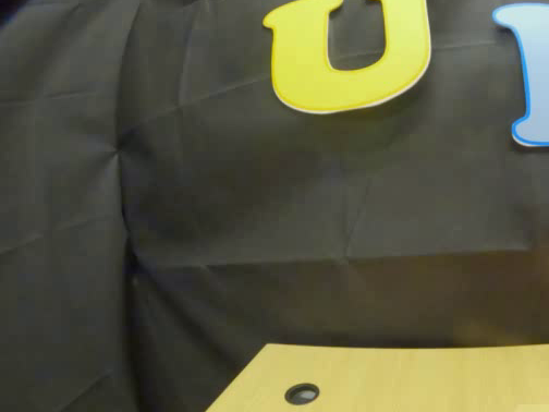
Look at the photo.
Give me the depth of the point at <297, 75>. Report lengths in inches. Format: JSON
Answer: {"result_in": 24.8}
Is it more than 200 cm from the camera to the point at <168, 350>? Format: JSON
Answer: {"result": false}
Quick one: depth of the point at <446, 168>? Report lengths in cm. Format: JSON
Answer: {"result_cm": 50.8}
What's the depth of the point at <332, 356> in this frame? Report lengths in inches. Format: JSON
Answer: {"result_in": 21.8}
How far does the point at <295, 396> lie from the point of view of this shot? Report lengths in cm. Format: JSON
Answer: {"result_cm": 46.0}
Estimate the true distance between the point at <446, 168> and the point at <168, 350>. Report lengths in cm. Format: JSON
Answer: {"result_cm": 82.2}
